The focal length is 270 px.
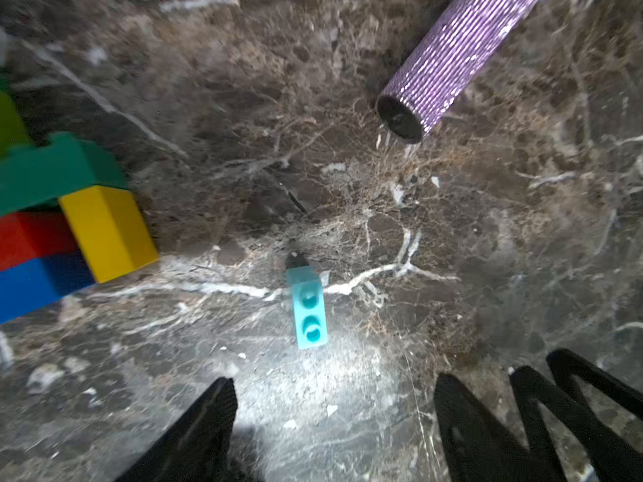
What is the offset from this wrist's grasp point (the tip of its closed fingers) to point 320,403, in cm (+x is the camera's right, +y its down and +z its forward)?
(-0.4, 5.4, 8.8)

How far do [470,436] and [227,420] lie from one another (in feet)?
0.243

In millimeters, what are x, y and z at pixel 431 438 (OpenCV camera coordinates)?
(84, 140, 205)

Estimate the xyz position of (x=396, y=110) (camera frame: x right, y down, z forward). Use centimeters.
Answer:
(4.5, -7.3, 15.8)

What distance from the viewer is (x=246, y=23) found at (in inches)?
6.19

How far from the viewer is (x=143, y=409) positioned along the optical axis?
0.534 ft

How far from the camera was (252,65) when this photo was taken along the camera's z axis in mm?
160

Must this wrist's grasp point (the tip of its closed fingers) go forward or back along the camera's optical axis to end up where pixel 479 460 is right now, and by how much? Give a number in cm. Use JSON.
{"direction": "back", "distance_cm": 2.7}

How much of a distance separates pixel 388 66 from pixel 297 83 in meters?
0.063

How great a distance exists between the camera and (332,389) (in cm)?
18.6

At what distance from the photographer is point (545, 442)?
0.145 metres

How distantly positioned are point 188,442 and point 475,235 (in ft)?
0.672

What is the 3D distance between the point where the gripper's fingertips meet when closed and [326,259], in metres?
0.090

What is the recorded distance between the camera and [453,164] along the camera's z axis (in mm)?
192

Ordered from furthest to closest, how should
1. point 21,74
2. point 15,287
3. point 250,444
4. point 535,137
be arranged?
point 535,137
point 250,444
point 21,74
point 15,287

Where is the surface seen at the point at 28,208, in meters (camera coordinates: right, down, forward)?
(-0.124, -0.013, 0.119)

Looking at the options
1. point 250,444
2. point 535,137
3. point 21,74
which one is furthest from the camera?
point 535,137

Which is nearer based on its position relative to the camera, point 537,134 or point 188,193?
point 188,193

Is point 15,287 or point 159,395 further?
point 159,395

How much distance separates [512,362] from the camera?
216 mm

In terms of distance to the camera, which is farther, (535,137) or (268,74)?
(535,137)

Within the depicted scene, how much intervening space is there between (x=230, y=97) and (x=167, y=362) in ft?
0.492

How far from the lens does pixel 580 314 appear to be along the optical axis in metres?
0.227

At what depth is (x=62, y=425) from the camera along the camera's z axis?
155mm

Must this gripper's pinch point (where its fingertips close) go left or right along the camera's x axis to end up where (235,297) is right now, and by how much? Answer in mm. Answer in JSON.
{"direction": "left", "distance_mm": 56}

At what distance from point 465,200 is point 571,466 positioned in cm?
24.9

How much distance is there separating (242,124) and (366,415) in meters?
0.199
